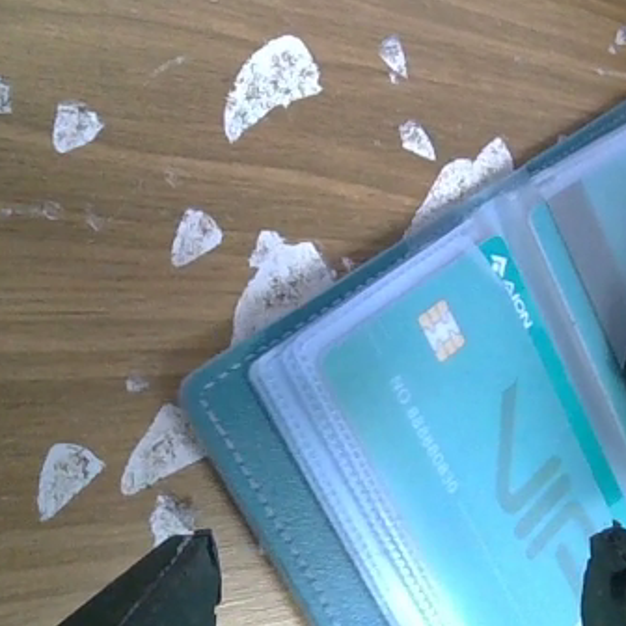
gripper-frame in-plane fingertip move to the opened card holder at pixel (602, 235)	right by 5.0 cm, up by 1.3 cm
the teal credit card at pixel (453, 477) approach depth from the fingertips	4.9 cm
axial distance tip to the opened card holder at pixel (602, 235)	9.8 cm
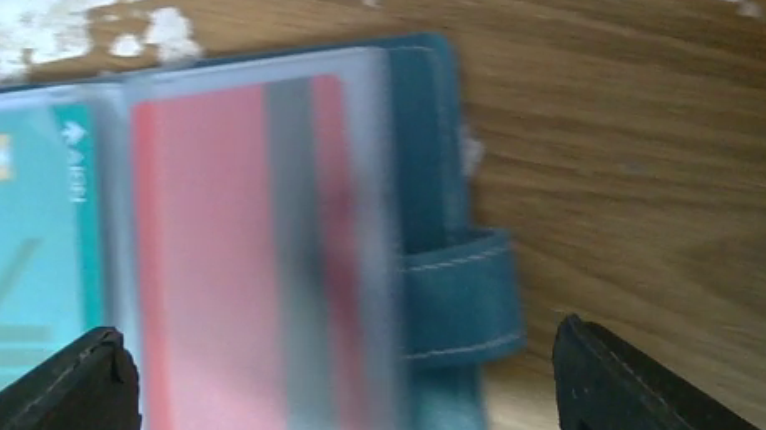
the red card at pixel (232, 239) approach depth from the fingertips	4.1 cm
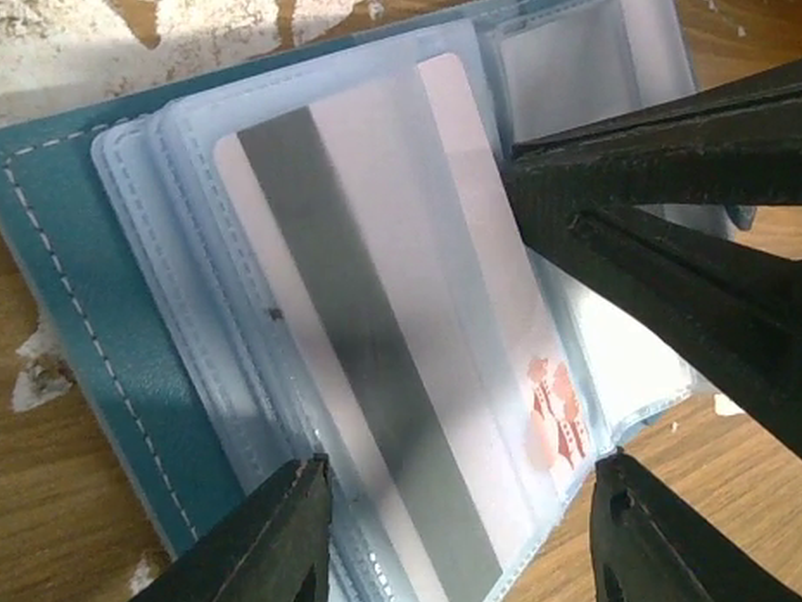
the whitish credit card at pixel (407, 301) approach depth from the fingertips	2.3 cm
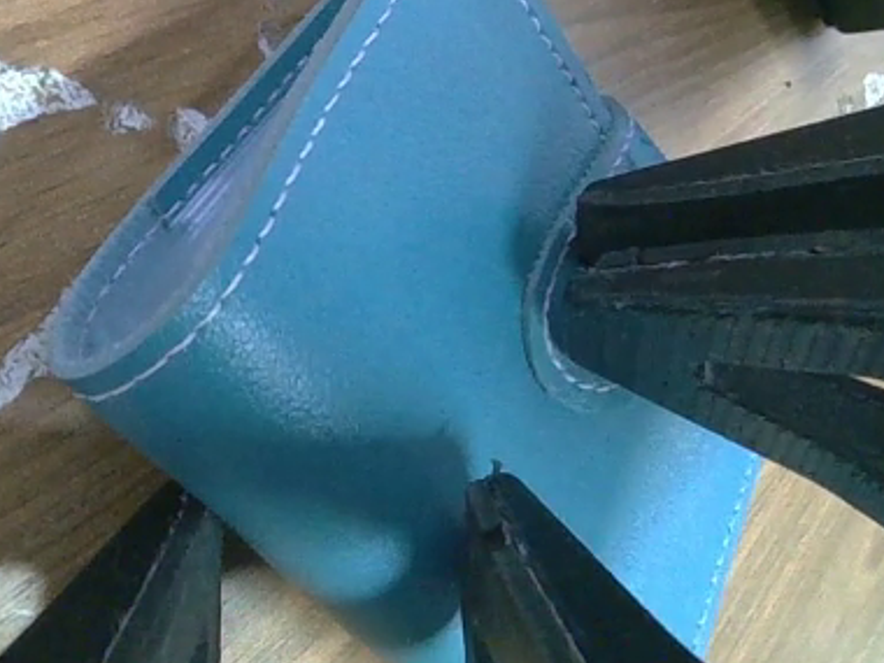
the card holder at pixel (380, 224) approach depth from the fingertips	0.8 cm
